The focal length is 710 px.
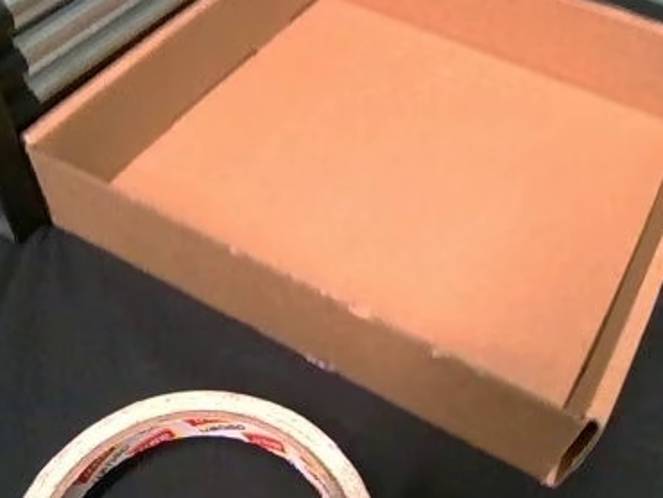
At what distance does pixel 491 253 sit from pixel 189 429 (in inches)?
5.06

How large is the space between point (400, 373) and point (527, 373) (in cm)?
5.0

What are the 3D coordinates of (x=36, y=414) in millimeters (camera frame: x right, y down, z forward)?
(-90, 51, 212)

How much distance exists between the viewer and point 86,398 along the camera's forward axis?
0.22 m

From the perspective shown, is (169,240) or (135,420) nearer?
(135,420)

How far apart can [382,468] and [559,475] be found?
51 millimetres

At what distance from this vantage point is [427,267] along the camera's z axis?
25.6 centimetres

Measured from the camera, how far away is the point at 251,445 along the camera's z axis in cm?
20.8

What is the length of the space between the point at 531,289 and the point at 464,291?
0.080 ft

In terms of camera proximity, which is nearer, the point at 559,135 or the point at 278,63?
the point at 559,135

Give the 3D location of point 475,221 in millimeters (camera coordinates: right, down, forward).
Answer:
(56, -10, 273)

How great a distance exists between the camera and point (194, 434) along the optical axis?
20.1 centimetres

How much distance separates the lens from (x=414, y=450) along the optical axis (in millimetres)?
208

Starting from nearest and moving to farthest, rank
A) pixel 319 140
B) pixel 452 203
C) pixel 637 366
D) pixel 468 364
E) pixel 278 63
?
pixel 468 364 → pixel 637 366 → pixel 452 203 → pixel 319 140 → pixel 278 63

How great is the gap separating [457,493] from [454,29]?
23.3cm

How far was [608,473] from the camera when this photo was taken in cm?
20.5

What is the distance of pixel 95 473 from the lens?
0.19 metres

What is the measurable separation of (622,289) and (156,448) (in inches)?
6.57

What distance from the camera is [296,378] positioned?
22.4 centimetres

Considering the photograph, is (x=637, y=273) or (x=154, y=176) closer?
(x=637, y=273)

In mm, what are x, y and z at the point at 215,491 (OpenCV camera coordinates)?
(-33, 70, 198)

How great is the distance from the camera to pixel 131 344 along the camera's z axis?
230 millimetres

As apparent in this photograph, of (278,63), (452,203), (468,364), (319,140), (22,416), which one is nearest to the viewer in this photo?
(468,364)
